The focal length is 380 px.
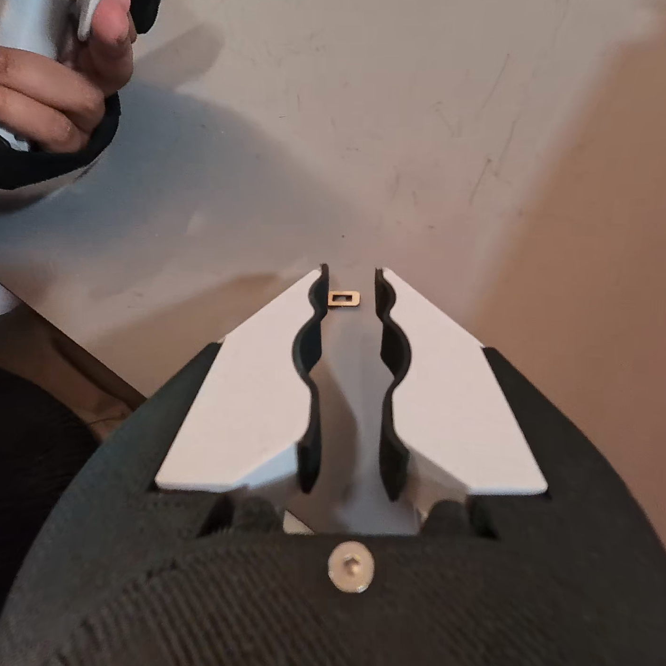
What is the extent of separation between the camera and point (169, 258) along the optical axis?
206mm

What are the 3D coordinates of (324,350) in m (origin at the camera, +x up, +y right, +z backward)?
(-0.007, -0.003, -0.173)

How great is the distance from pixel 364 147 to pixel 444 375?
0.159 m

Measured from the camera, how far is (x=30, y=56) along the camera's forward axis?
16.5 cm

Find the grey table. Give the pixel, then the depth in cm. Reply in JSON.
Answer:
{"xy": [391, 70], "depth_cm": 20.9}

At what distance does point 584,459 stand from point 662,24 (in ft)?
0.818

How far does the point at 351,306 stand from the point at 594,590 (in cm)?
13.4

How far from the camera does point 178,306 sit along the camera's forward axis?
19.7 cm

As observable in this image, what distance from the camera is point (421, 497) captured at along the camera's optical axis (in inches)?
2.98

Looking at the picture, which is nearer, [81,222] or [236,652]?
[236,652]

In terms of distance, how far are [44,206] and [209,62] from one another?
0.138 meters

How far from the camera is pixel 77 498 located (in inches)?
2.60

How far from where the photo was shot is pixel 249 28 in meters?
0.244

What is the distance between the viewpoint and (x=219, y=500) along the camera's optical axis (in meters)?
0.065

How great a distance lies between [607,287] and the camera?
152 millimetres

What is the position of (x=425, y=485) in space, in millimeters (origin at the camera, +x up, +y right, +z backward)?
(-28, 17, -72)

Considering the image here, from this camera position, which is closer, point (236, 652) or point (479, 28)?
point (236, 652)

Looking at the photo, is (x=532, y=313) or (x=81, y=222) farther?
(x=81, y=222)
